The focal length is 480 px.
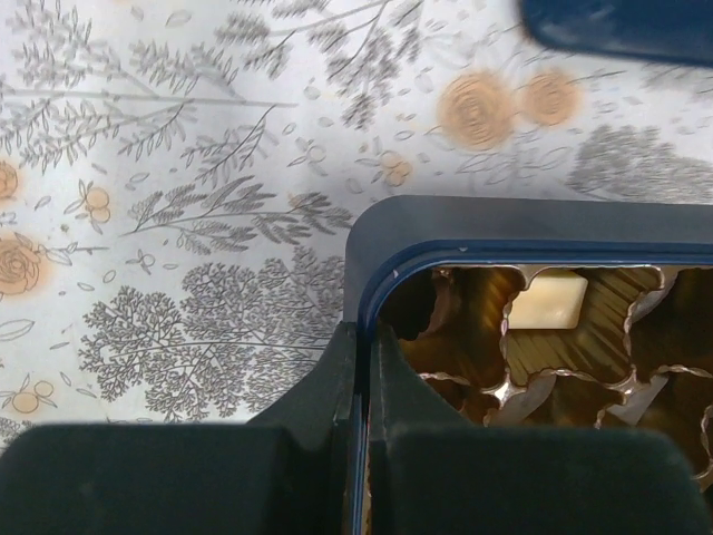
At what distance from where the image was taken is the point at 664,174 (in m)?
0.26

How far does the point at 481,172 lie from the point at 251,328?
0.14 metres

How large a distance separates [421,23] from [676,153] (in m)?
0.16

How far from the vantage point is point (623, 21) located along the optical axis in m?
0.24

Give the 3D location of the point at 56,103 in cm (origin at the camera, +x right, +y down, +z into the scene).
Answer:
(-13.8, -7.6, 22.4)

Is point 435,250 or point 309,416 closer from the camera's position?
point 309,416

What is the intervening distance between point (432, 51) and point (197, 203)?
0.454 ft

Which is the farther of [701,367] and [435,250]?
[701,367]

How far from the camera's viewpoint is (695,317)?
17.3cm

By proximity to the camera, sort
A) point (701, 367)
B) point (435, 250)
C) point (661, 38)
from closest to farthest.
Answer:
point (435, 250)
point (701, 367)
point (661, 38)

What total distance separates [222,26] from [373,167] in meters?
0.10

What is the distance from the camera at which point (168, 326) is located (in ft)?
0.79

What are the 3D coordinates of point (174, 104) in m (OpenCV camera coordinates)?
(-0.086, -0.077, 0.229)

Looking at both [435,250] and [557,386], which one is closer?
[435,250]

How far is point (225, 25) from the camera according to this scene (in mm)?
228

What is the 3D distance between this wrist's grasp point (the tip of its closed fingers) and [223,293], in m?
0.12

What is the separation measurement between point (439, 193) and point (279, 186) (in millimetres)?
81

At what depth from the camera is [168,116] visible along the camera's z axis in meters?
0.23

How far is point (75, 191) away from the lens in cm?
22.9

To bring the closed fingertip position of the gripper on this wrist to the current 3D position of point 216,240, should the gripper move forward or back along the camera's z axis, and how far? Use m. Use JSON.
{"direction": "forward", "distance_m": 0.089}

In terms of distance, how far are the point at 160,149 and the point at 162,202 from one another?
0.03 meters

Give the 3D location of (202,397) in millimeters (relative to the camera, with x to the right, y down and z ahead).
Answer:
(-79, 66, 246)

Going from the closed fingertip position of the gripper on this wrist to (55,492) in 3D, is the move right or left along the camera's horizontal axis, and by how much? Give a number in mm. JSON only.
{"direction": "left", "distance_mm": 23}

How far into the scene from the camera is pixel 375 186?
24.3 cm

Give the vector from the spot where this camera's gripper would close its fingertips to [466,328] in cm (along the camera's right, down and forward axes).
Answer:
(3.4, 0.0, 1.2)

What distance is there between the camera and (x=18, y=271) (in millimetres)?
230

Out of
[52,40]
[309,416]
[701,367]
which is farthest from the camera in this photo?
[52,40]
